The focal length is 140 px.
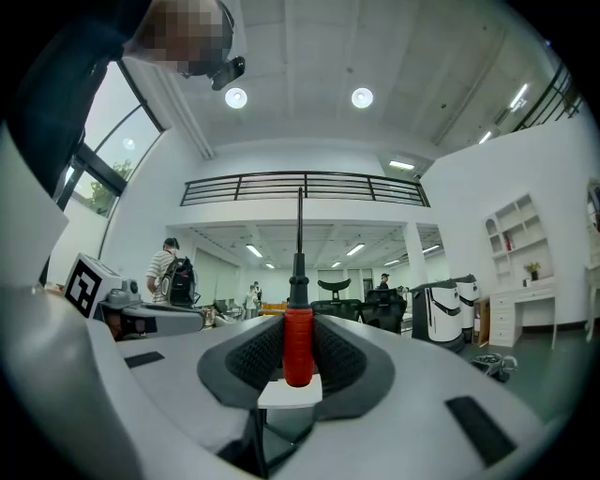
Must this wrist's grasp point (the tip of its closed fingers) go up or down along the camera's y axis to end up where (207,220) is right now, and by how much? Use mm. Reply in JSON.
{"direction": "up", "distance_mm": 485}

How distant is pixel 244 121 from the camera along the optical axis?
3.12m

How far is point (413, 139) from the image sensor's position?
3353 mm

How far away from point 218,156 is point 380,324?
5.03 m

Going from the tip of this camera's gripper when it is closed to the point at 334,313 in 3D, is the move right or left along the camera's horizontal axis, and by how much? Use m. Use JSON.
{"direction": "right", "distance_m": 0.343}

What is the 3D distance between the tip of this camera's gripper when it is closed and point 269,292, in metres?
6.47

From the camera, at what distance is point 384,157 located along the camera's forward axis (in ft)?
12.23

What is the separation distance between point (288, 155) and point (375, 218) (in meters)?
2.63

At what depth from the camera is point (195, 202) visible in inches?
109.33

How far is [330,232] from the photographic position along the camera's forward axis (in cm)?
342.5

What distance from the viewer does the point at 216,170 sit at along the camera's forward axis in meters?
3.13

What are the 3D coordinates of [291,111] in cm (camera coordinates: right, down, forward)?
(-24.2, -357.3, 300.4)

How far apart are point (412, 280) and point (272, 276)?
5.30 m

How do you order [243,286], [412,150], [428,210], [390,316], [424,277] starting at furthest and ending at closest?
[243,286], [412,150], [428,210], [424,277], [390,316]

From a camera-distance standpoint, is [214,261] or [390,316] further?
[214,261]

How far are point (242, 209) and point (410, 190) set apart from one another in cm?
404.3

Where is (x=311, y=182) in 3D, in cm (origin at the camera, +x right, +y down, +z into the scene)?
(25.6, -133.2, 295.4)

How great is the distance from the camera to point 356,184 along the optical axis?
298.4cm

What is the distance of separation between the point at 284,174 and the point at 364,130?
9.373ft

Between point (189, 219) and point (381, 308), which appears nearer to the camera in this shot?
point (381, 308)

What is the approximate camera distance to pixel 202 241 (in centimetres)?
363.0

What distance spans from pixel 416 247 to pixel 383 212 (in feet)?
3.17

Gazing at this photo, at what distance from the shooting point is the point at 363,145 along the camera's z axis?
335.6 centimetres

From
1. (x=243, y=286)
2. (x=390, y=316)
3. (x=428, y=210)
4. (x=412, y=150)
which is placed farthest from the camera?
(x=243, y=286)

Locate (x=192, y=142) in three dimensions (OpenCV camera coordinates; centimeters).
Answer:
(-285.2, -266.2, 275.0)

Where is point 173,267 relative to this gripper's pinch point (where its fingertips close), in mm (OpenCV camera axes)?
(-1151, 173, 931)

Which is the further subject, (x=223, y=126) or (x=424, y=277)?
(x=223, y=126)
